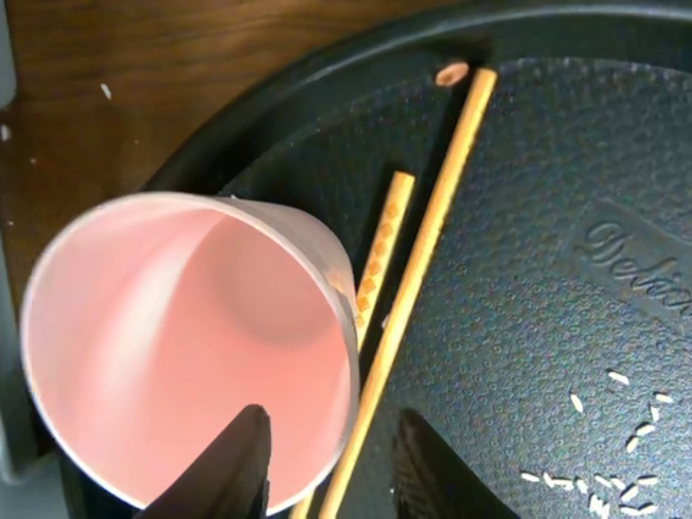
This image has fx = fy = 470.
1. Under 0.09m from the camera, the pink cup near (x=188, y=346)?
no
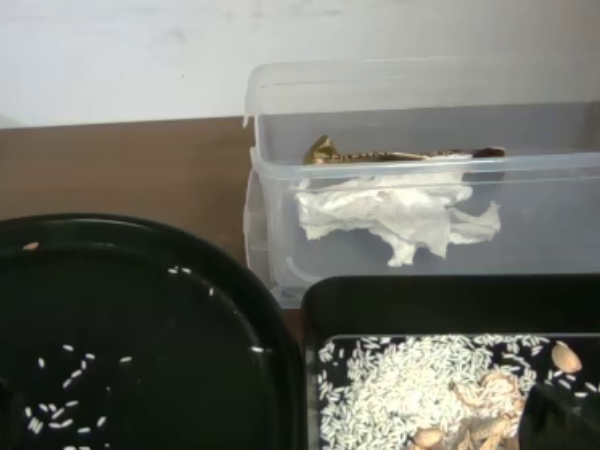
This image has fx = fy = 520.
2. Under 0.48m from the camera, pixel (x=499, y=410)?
yes
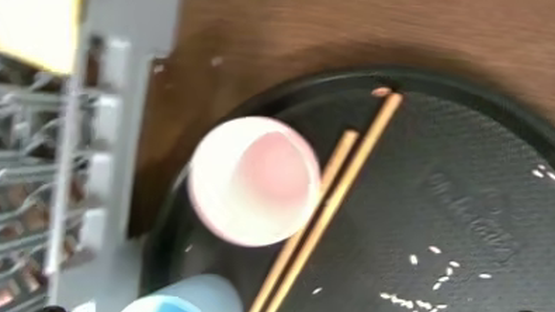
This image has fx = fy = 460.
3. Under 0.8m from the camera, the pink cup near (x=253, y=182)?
yes
